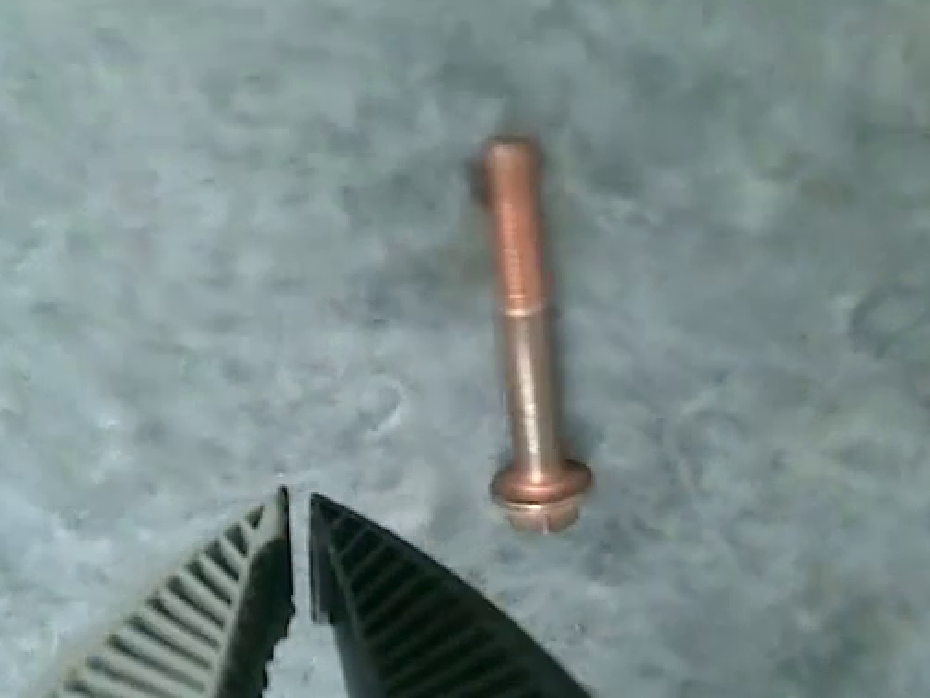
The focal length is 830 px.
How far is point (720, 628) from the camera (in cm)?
18.5
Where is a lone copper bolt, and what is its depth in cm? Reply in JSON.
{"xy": [523, 336], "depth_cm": 15.0}
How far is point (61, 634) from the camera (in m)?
0.182
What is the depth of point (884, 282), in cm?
14.9
